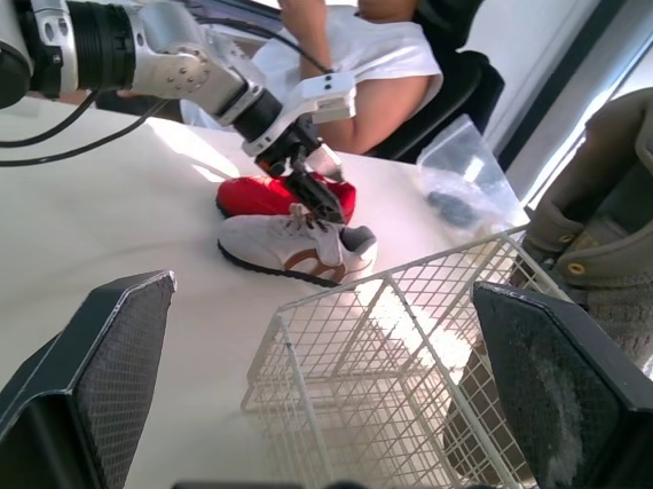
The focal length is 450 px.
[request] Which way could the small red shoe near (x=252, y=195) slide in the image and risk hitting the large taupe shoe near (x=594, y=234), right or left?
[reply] right
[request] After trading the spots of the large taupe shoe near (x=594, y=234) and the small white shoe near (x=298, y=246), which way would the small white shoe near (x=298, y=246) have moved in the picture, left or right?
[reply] right
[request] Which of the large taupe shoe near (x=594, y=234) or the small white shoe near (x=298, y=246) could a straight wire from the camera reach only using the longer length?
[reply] the small white shoe
